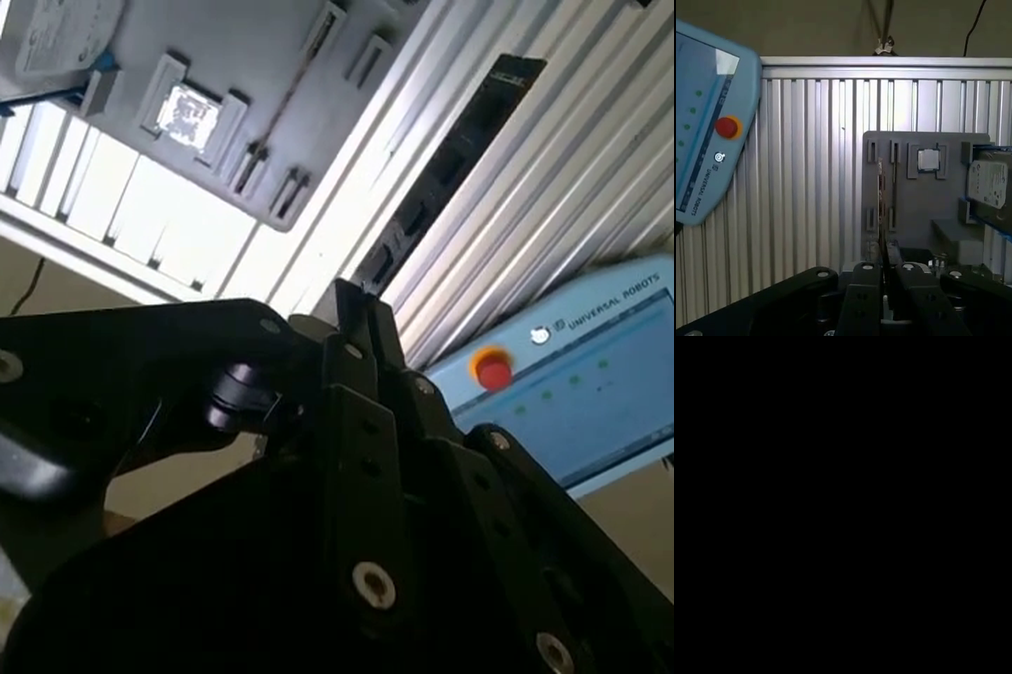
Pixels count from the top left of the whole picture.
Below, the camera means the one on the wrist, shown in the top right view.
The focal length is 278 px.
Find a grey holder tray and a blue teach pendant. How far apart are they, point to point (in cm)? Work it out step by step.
Grey holder tray: pixel (917, 203), depth ≈ 45.6 cm
Blue teach pendant: pixel (686, 125), depth ≈ 42.7 cm
Offset across the image ≈ 38.5 cm
Depth offset = 45.6 − 42.7 = 2.9 cm
Total distance = √(offset across the image² + depth offset²) = √(38.5² + 2.9²) = 38.6 cm
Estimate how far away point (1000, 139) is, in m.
0.455
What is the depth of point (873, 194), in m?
0.456
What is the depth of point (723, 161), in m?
0.428
